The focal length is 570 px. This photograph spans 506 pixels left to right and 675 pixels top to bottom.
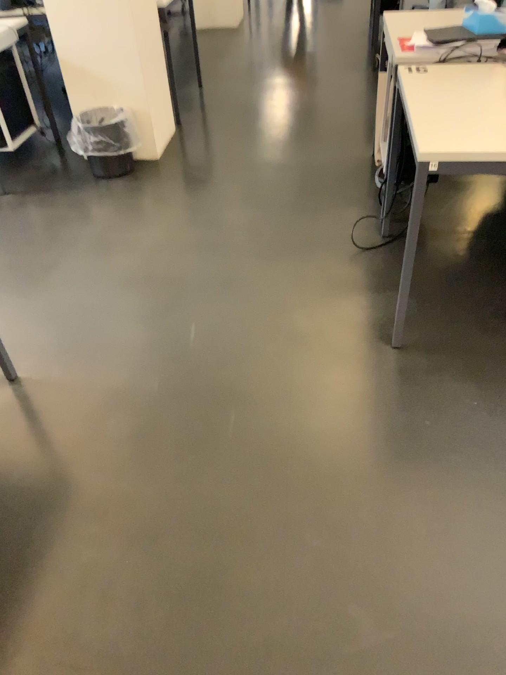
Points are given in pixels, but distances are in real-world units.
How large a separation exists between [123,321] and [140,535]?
0.96 m

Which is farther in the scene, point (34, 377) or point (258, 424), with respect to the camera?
point (34, 377)

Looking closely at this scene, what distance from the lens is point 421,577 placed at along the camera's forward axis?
54.9 inches

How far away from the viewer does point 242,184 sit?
122 inches

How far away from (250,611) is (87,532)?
1.64 feet

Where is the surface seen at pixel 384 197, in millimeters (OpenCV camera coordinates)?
(605, -603, 2572)

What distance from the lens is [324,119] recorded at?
378cm

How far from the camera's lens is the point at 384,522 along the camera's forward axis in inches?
59.5

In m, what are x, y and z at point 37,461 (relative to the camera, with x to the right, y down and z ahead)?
(-0.66, 0.40, 1.74)

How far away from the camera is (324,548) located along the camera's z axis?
1467 millimetres

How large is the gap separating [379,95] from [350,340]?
1102mm

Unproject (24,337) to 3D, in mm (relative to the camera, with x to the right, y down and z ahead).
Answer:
(-894, 28, 2215)

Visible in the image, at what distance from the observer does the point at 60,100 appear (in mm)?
3643

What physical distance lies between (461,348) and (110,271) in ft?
4.95

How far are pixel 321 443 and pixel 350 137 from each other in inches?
94.7

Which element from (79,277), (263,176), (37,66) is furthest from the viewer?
(37,66)

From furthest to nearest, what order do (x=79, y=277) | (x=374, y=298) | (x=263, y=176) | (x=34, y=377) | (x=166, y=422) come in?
1. (x=263, y=176)
2. (x=79, y=277)
3. (x=374, y=298)
4. (x=34, y=377)
5. (x=166, y=422)

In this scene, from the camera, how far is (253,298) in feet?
7.61

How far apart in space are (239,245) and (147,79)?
1.25 meters

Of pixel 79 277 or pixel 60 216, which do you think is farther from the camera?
pixel 60 216

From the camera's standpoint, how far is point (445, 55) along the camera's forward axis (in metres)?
2.24

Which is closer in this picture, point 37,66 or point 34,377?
point 34,377

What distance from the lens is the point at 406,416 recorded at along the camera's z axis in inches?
70.4
